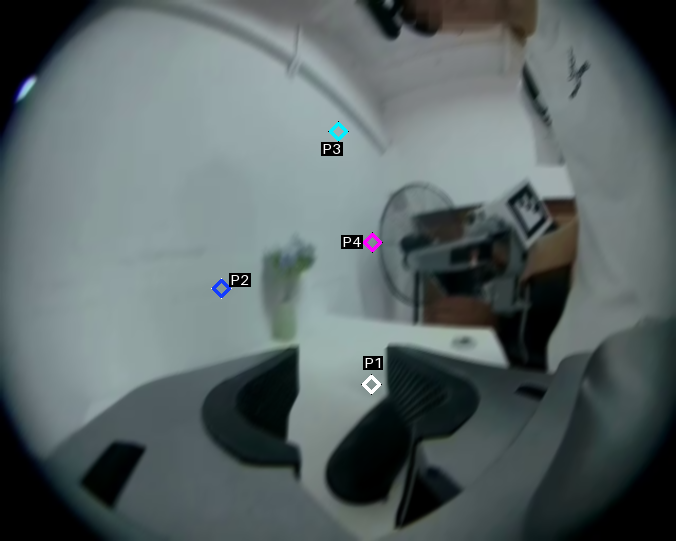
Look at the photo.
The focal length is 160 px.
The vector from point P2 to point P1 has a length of 401 mm.
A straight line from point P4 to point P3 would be 790 mm long.
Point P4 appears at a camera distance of 1100 mm.
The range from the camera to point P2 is 342 mm.
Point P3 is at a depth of 847 mm.
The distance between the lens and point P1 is 253 mm.
